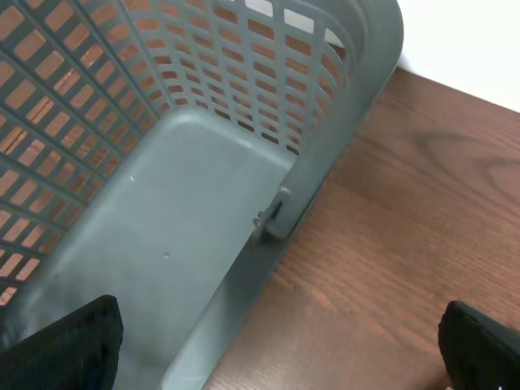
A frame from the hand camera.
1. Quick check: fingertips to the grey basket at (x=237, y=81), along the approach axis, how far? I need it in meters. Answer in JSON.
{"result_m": 0.304}
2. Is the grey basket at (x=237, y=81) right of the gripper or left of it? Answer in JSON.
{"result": "left"}
